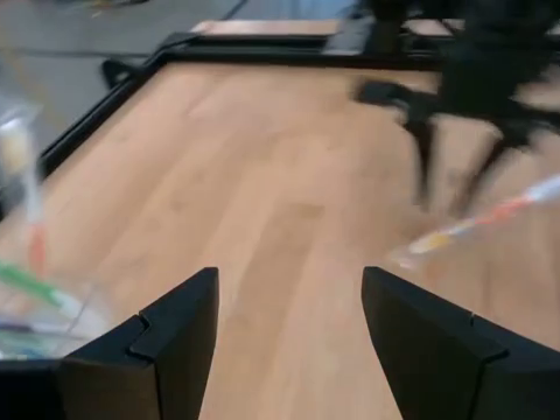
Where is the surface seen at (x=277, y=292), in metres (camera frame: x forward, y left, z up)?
(0.309, 0.003, -0.067)

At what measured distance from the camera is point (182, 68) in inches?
24.59

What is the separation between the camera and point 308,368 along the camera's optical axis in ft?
0.865

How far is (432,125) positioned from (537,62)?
3.06 inches

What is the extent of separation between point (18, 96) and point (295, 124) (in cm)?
283.1

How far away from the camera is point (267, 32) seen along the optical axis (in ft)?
2.152

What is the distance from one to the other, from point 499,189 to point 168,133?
0.383 metres

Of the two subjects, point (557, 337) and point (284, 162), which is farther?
point (284, 162)

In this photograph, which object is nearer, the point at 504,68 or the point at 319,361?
the point at 504,68

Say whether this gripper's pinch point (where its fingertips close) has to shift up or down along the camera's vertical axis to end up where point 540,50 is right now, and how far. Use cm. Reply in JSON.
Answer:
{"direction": "up", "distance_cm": 11.1}

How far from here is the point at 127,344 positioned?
0.201 ft

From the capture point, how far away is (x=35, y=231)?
0.385 metres

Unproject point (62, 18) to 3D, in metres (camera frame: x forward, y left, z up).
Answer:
(3.583, 2.152, 1.901)

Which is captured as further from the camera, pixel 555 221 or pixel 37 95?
pixel 37 95

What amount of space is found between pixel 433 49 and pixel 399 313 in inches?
21.40

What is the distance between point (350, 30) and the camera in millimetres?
589

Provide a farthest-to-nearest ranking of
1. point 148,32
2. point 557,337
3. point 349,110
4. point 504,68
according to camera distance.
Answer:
point 148,32
point 349,110
point 557,337
point 504,68

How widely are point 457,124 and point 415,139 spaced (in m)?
0.172

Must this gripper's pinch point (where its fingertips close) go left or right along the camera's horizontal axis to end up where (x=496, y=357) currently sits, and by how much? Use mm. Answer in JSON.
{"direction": "right", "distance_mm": 31}

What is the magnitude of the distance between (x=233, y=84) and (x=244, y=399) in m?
0.447

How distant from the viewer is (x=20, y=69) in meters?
2.826

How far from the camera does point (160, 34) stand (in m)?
2.976

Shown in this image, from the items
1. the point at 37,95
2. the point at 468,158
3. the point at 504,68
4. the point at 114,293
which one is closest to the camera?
the point at 504,68

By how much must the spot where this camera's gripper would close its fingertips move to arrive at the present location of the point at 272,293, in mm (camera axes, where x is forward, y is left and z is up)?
(199, 9, -48)

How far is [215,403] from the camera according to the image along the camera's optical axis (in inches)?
9.91

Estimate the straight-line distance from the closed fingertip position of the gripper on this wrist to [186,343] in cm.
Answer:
4.3

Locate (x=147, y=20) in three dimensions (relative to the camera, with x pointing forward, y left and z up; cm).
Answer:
(324.8, 116.6, 166.8)
